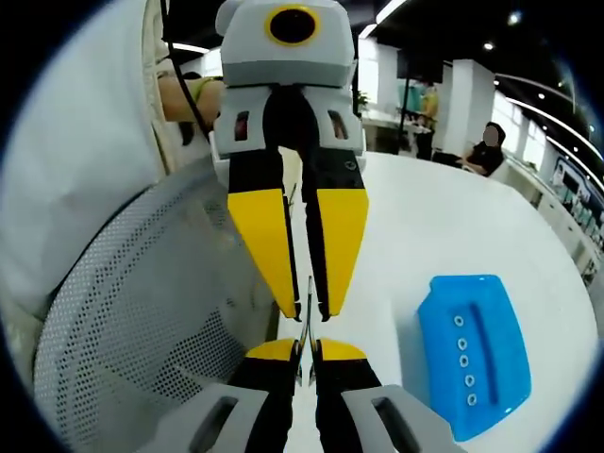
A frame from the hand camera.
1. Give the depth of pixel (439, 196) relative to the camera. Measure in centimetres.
Maybe 40.9 cm.
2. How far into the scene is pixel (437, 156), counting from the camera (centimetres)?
Estimated at 166.4 cm.
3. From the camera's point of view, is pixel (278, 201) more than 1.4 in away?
yep
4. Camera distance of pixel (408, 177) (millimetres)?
Its depth is about 480 mm.
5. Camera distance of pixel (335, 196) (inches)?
3.0 in, roughly.
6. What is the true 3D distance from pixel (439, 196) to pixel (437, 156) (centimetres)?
They're about 186.5 cm apart.
